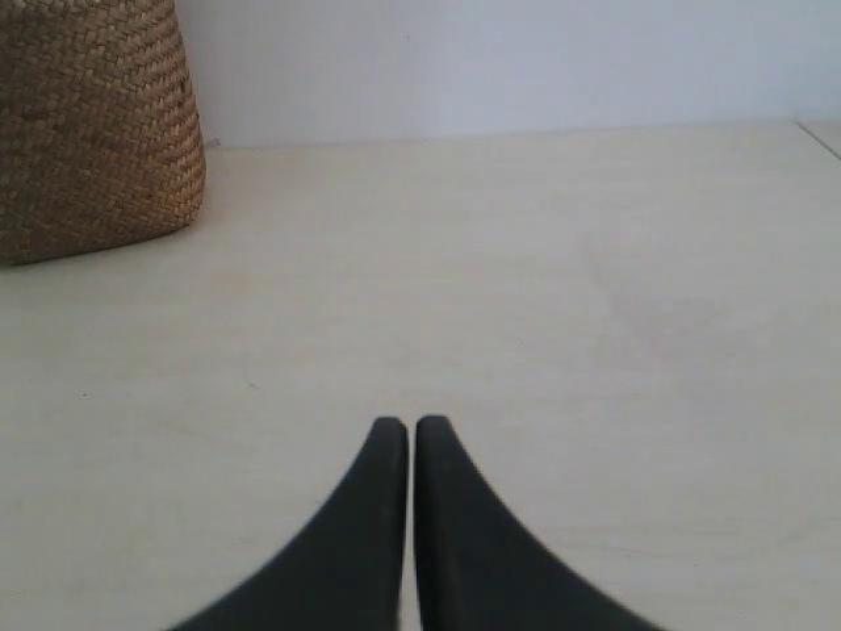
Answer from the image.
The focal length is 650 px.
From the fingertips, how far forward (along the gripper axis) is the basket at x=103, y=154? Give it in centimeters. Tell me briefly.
To be level with the basket at x=103, y=154, the gripper must still advance 36.4 cm.
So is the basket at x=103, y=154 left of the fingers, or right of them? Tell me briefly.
Measured against the claw, the basket at x=103, y=154 lies left.
